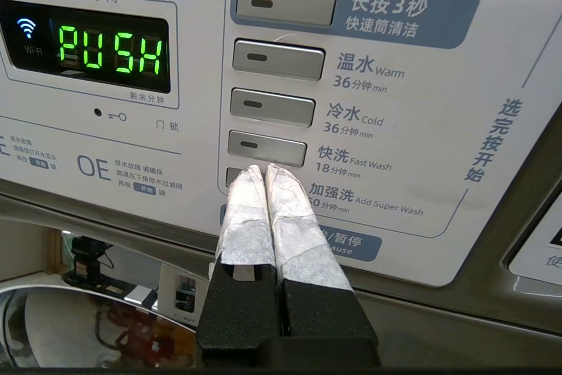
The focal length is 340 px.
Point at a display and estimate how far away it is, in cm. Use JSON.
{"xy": [110, 49], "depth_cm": 12.1}
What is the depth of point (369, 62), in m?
0.100
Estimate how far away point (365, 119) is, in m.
0.109
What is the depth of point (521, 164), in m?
0.105
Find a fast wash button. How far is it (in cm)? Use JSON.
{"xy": [267, 148], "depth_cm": 12.4}
